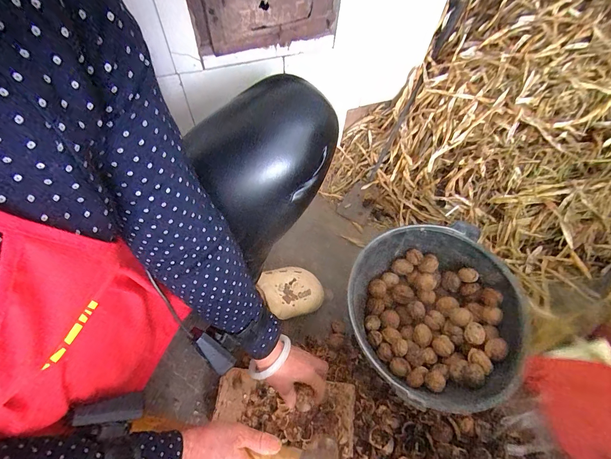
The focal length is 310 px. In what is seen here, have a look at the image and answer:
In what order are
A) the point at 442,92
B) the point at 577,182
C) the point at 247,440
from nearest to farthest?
1. the point at 247,440
2. the point at 577,182
3. the point at 442,92

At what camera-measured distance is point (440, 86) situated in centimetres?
75.5

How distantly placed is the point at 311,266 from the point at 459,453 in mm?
448

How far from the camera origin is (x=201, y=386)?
59.6 centimetres

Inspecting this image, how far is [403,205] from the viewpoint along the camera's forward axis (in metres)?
0.808

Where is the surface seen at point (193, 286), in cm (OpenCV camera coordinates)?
(-13.0, 6.6, 36.3)

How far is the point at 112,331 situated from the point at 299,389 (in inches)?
12.57

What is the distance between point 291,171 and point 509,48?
24.43 inches

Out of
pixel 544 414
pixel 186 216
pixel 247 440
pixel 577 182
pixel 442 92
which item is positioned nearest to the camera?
pixel 186 216

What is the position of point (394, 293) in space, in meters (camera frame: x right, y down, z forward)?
(0.184, 0.132, 0.648)

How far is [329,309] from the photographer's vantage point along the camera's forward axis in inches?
26.94

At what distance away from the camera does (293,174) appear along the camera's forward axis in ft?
1.367

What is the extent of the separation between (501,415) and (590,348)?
22.8 centimetres

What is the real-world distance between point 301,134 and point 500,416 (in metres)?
0.592

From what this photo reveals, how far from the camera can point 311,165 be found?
1.359ft

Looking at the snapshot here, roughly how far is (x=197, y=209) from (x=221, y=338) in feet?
0.678

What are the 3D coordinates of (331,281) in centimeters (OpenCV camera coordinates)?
(6.0, 12.0, 72.5)

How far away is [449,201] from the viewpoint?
775 millimetres

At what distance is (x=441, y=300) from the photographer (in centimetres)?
63.3

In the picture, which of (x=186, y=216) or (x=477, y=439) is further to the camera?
(x=477, y=439)

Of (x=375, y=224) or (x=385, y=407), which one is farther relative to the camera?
(x=375, y=224)

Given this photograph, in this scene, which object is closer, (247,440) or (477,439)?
(247,440)

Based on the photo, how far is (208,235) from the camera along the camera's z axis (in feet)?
1.123
